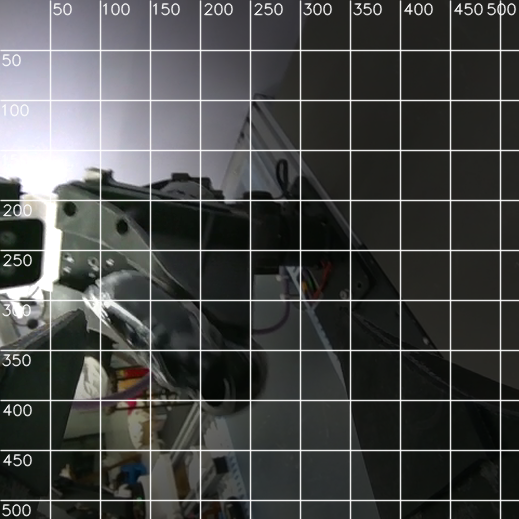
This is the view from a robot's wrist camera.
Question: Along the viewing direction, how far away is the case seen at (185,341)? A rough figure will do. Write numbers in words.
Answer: thirteen centimetres

